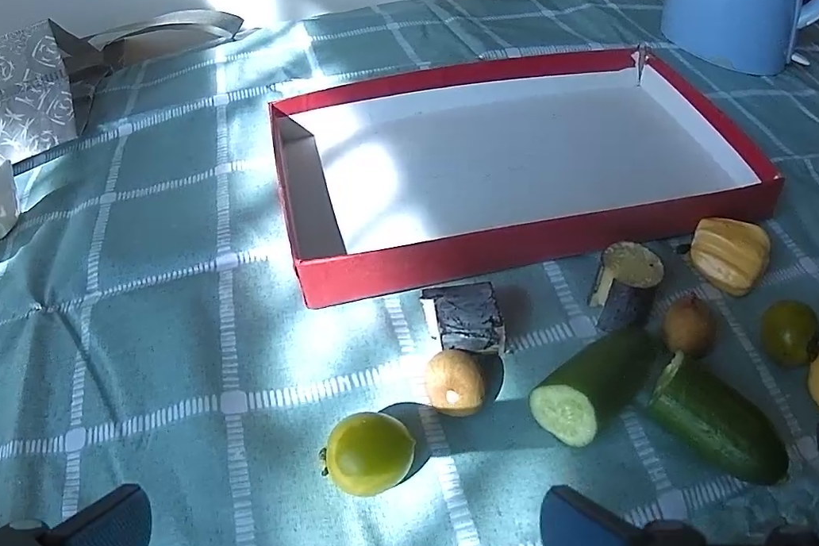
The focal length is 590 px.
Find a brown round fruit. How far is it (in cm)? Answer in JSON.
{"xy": [455, 381], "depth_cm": 25.0}
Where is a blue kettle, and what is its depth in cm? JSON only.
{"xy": [737, 12], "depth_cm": 41.1}
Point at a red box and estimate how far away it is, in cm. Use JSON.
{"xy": [411, 180], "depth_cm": 37.0}
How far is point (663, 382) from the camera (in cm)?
23.1
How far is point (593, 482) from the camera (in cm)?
23.4
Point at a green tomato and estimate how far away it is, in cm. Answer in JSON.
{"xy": [367, 456], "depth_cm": 23.0}
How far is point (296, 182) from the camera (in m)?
0.384
